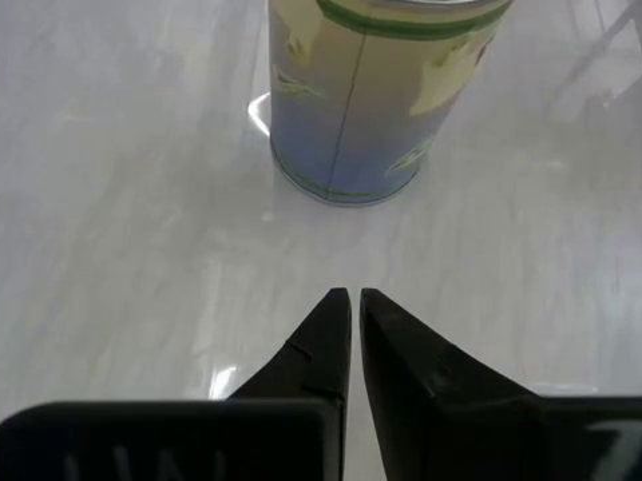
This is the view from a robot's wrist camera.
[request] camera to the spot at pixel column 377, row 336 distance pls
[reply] 84 millimeters
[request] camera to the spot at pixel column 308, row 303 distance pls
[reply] 164 millimeters
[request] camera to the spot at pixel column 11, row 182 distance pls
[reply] 172 millimeters
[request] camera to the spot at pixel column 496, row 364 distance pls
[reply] 162 millimeters
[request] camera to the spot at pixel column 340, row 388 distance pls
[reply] 63 millimeters
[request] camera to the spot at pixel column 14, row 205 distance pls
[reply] 169 millimeters
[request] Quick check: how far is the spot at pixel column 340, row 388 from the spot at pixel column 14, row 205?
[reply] 166 millimeters
